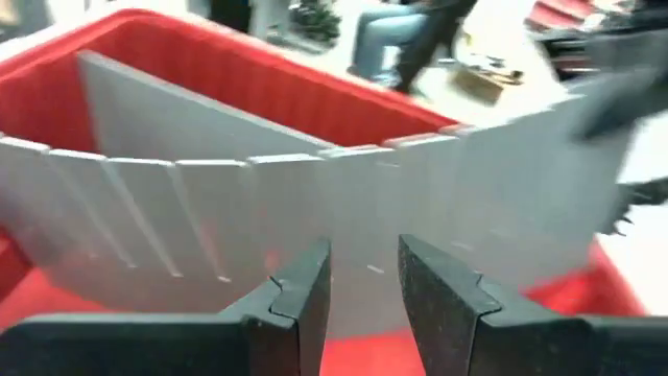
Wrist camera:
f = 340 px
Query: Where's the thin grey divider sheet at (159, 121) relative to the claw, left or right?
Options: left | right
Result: left
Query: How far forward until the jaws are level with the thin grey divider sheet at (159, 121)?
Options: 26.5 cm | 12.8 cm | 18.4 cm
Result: 26.5 cm
